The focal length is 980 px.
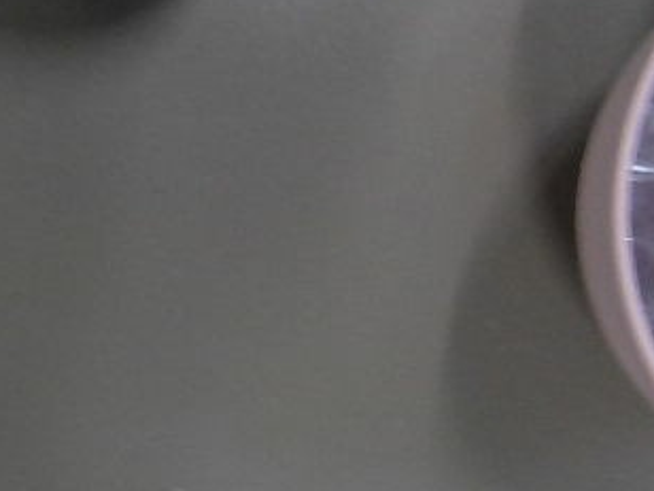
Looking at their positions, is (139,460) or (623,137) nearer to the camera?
(623,137)

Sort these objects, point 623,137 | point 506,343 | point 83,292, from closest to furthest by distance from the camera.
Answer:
point 623,137
point 83,292
point 506,343

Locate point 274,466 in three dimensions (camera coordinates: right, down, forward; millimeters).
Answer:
(-20, 83, 371)

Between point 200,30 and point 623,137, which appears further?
point 200,30

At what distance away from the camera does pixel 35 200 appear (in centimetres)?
35.6

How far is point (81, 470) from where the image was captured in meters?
0.358

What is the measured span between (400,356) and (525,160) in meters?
0.090

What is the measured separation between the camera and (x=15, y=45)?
35.5cm

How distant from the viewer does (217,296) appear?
0.368 m

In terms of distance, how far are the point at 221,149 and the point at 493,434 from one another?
150 mm

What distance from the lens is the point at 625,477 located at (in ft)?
1.302

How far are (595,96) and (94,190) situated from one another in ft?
0.646

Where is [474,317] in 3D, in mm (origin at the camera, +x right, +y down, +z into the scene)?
(56, 27, 386)

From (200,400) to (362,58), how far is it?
144 millimetres

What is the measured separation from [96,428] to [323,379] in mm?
87

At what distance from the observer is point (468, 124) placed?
387 millimetres

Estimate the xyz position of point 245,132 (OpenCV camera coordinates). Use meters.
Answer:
(-0.031, -0.043, 0.371)

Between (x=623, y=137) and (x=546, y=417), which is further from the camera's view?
(x=546, y=417)

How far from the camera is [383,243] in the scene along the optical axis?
0.380 metres

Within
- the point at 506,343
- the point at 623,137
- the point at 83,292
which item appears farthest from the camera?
the point at 506,343

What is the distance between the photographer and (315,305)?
1.230ft

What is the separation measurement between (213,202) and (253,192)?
0.052ft

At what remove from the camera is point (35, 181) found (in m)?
0.356
